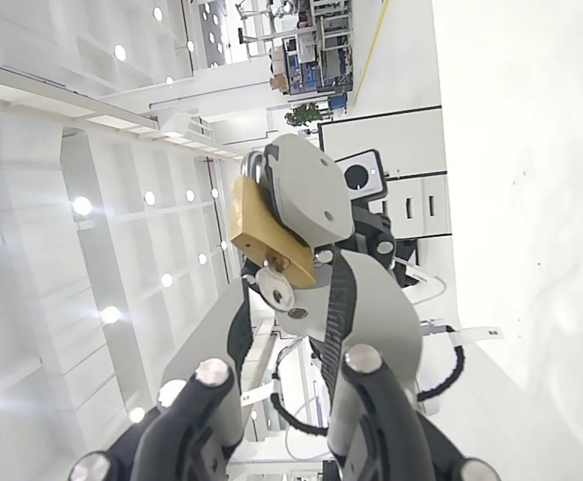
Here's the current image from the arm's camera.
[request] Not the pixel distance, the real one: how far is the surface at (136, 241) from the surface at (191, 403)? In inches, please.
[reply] I get 215.7 inches.
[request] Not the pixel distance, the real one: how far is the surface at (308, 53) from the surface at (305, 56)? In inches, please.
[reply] I get 2.4 inches.
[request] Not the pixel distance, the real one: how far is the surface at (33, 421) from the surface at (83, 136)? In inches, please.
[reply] I get 137.1 inches.
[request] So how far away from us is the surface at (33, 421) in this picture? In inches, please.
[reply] About 139.1 inches.
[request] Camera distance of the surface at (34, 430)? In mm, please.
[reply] It's roughly 3529 millimetres from the lens.
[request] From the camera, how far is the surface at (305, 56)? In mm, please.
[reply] The depth is 5875 millimetres.
